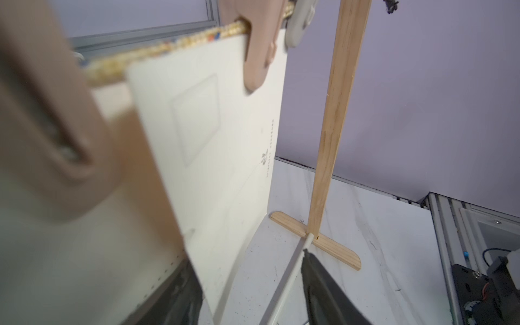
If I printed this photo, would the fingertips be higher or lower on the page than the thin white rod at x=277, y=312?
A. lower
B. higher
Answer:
B
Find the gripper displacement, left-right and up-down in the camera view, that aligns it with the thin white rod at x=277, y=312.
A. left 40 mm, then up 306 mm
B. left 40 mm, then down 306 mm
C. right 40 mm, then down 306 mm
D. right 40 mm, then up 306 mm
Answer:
C
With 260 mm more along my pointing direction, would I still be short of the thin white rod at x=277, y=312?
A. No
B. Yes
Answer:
A
